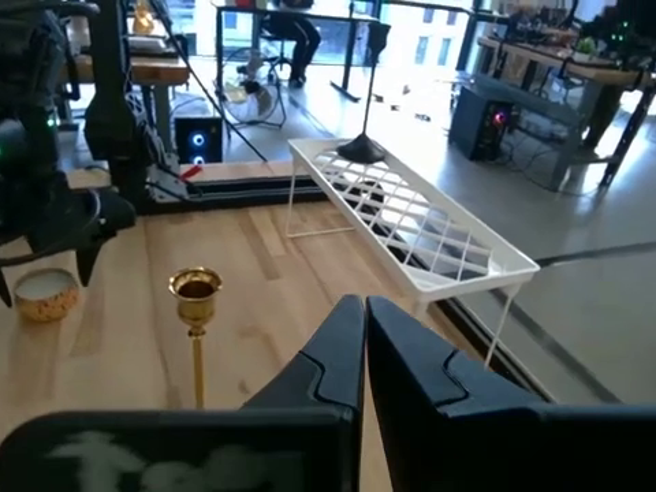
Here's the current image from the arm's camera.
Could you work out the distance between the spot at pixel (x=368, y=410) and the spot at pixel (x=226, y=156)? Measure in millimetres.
2586
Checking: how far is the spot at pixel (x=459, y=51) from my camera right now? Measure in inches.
181.5
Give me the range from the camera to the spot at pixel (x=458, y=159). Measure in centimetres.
351.8
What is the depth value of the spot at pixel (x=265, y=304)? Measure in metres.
0.561
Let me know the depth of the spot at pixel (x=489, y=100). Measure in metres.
3.270
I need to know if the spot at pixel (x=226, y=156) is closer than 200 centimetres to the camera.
no
